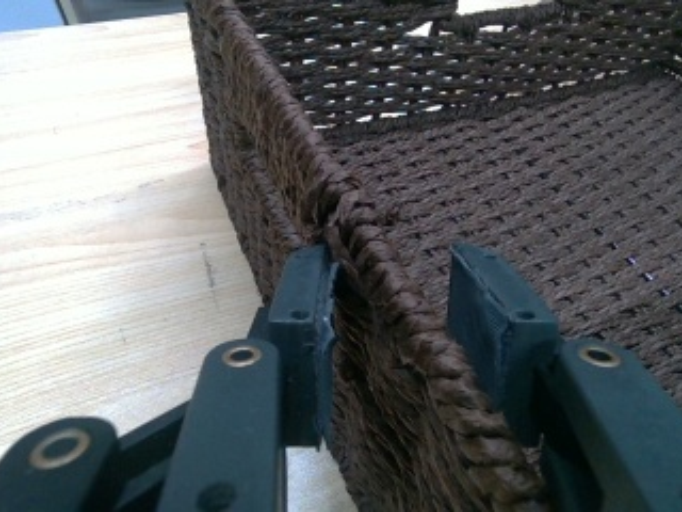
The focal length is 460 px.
Between the point at (82, 71) and the point at (250, 468), the lens is nearest to the point at (250, 468).
distance from the point at (282, 229) to the point at (250, 468) is roughly 112 millimetres
The photo places the point at (455, 412) at a depth of 70 millimetres.
Of the point at (282, 229) and the point at (459, 133), the lower depth value goes to the point at (282, 229).
